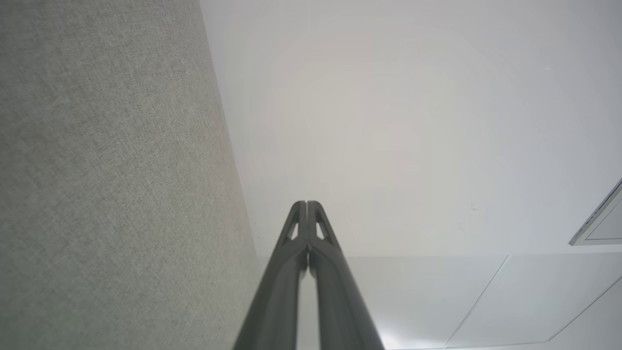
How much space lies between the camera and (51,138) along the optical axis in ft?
0.388

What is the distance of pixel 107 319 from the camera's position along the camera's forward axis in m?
0.150

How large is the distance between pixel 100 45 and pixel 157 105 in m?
0.060

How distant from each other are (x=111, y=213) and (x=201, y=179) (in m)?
0.130

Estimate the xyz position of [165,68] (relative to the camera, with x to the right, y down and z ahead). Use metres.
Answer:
(-0.135, -0.109, 0.216)

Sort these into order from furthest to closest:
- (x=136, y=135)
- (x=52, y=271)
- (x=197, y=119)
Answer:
1. (x=197, y=119)
2. (x=136, y=135)
3. (x=52, y=271)

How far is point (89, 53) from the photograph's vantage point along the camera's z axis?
139 millimetres

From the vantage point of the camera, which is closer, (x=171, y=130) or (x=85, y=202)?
(x=85, y=202)

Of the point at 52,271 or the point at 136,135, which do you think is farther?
the point at 136,135

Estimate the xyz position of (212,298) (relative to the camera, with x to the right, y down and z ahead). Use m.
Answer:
(-0.125, 0.143, 0.297)

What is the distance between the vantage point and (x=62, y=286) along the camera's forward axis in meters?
0.123

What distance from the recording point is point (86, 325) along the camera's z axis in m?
0.136

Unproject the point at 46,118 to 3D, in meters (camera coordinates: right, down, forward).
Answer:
(-0.137, -0.034, 0.116)

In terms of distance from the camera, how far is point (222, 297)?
0.328 metres

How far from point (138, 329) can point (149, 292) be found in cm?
2.7

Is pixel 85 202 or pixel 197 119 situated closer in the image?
pixel 85 202

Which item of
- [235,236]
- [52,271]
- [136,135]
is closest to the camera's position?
[52,271]

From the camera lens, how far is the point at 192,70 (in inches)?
10.55

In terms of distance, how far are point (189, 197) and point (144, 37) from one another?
0.489ft

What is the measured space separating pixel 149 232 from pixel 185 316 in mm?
107

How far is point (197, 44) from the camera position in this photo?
0.935 ft

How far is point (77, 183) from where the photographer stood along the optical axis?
0.133 meters

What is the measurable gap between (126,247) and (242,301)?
295 mm
